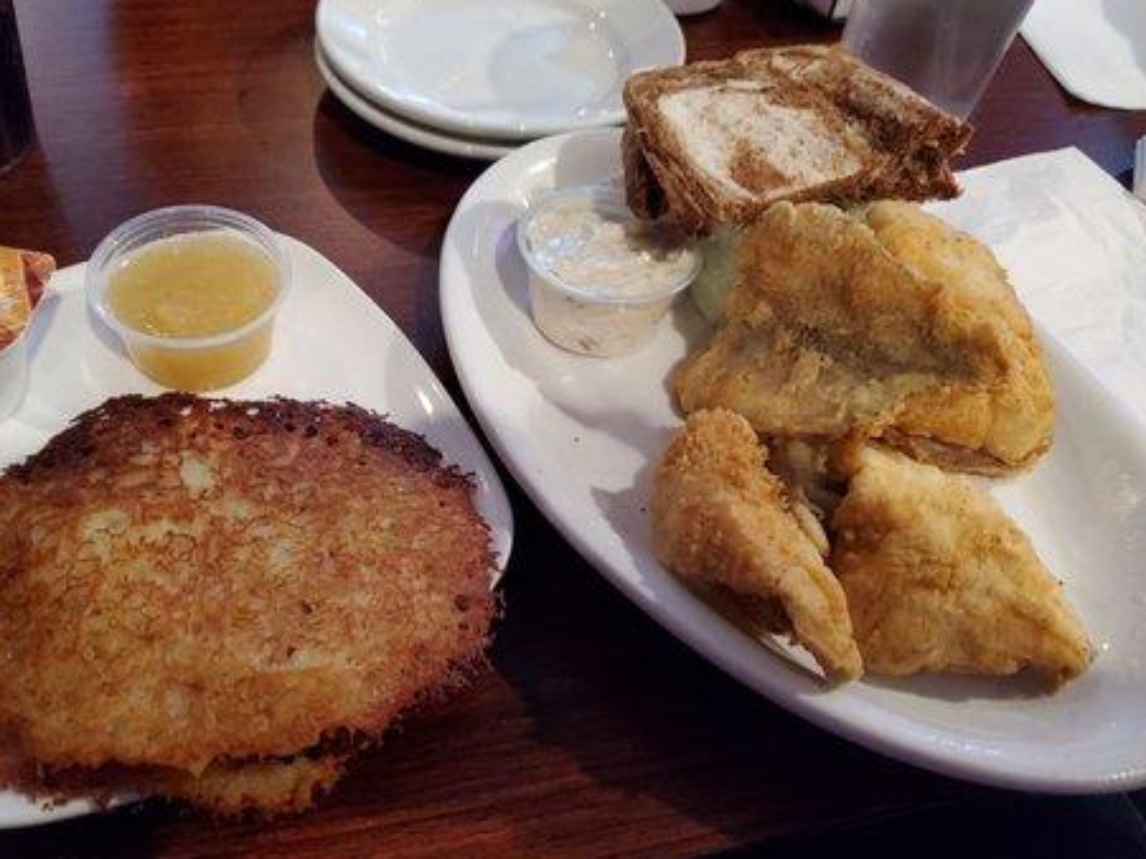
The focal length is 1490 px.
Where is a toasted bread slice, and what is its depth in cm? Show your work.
Location: (778, 135)
Edges: (623, 141), (969, 130)
Size in the image = sqrt((969 - 623)^2 + (141 - 130)^2) = 346 px
True size: about 11.6 cm
Distance = focal length * true size / size in the image = 1490 * 11.6 / 346 = 50.0 cm
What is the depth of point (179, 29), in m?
0.606
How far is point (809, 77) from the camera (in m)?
0.521
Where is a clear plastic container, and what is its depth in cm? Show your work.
Location: (189, 349)
Edges: (135, 217), (242, 377)
Size in the image = sqrt((242 - 135)^2 + (377 - 217)^2) = 192 px
True size: about 6.0 cm
Distance = focal length * true size / size in the image = 1490 * 6.0 / 192 = 46.6 cm
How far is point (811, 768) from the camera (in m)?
0.404
